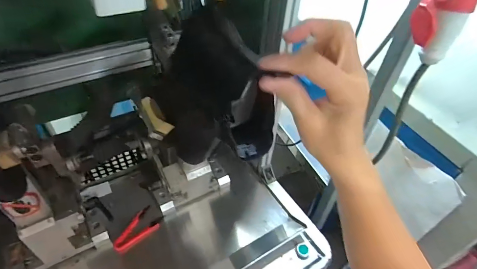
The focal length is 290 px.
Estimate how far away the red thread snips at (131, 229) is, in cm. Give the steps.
Edges: (150, 207), (112, 245)
Actual span ≈ 11.8 cm
Span in the image = √((150 − 112)² + (245 − 207)²) = 54 px
Distance = focal length × actual span / span in the image = 290 × 11.8 / 54 = 63.4 cm
